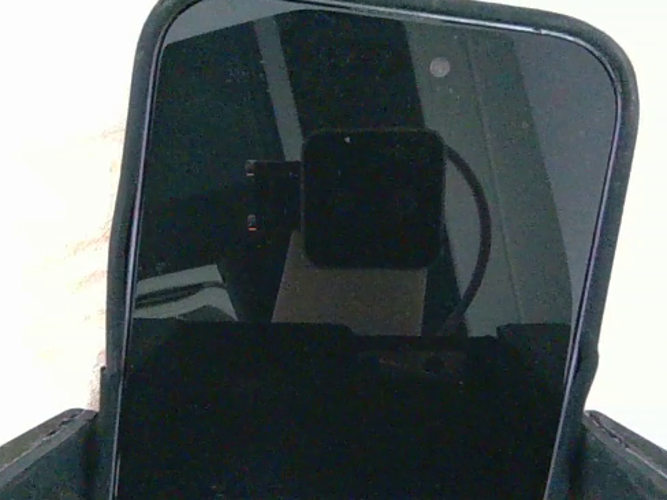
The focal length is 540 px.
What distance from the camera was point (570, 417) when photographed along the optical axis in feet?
0.269

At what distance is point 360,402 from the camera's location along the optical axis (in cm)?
8.1

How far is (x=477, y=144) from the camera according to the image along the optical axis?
0.077m

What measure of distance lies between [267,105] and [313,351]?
3.7 cm

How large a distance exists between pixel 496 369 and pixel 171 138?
0.059 meters

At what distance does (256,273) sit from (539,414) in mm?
48

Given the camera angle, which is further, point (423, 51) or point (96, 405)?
point (96, 405)

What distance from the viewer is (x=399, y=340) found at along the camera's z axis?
0.080 m

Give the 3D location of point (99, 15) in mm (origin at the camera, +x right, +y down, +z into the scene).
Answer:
(-39, -39, 90)

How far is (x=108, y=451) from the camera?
0.269 feet

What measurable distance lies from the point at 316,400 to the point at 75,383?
4.6cm

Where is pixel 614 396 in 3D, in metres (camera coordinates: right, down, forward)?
(0.050, 0.026, 0.095)

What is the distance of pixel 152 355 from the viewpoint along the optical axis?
8.1 cm

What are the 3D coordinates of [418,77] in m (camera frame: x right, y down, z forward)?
(0.012, -0.024, 0.076)

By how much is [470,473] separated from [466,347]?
0.066ft

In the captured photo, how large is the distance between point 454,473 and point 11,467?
0.063 meters

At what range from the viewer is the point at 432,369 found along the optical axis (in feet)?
0.263

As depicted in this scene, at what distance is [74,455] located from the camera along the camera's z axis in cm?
8.4

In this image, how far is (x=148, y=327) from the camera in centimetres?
8.0
